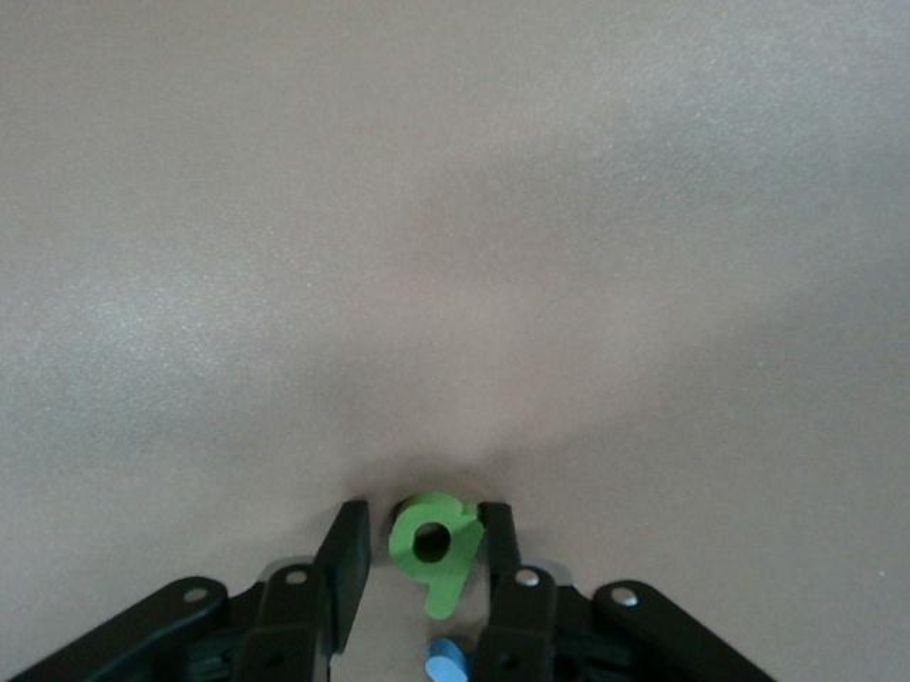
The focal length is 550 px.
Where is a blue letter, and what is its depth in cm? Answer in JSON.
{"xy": [447, 662], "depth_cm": 15.4}
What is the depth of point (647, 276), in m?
0.145
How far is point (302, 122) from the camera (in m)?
0.141
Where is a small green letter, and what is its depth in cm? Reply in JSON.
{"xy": [435, 547], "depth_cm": 15.6}
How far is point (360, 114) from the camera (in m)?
0.140
